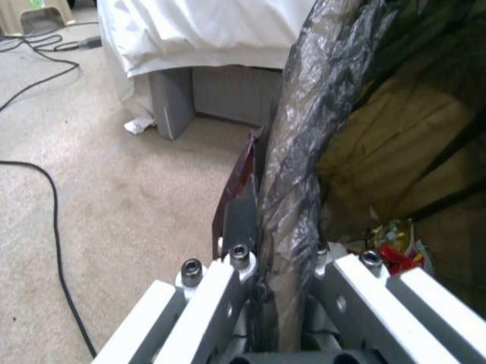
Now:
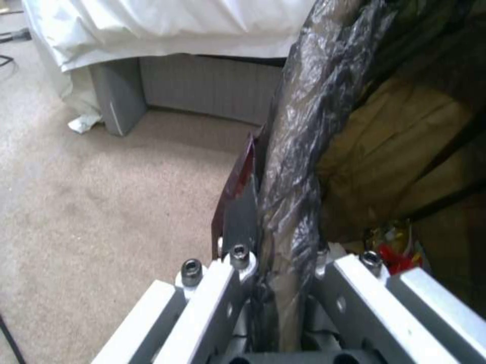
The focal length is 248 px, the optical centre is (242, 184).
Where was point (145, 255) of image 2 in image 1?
[193, 254]
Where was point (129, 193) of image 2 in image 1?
[178, 194]
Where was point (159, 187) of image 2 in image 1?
[207, 191]
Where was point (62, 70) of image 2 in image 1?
[128, 75]
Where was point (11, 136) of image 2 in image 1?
[77, 133]
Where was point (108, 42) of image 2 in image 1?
[168, 51]
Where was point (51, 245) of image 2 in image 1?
[109, 235]
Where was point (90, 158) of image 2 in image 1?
[143, 159]
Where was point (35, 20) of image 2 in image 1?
[109, 31]
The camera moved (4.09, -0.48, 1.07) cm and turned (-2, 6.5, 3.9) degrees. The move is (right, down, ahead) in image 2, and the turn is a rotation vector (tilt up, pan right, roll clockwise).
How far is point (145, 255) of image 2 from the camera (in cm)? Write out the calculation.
Match in image 1: (193, 254)
Lens distortion: small, but non-square pixels can throw off triangulation
Depth by eye ≈ 48.1 cm
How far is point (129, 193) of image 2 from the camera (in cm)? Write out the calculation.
Match in image 1: (178, 194)
Lens distortion: small
Without the rotation = (178, 194) rotated by (2, -6.5, -3.9) degrees = (148, 191)
Shift in x = 148 - 129 = 19 px
Pixels from centre = 148 - 242 = -94 px
Depth = (focal length · move right - pixels from centre · move ahead) / shift = (248 · 4.09 - (-94) · 1.07) / 19 = (1014.32 - (-100.58)) / 19 = 1114.9 / 19 = 58.7 cm
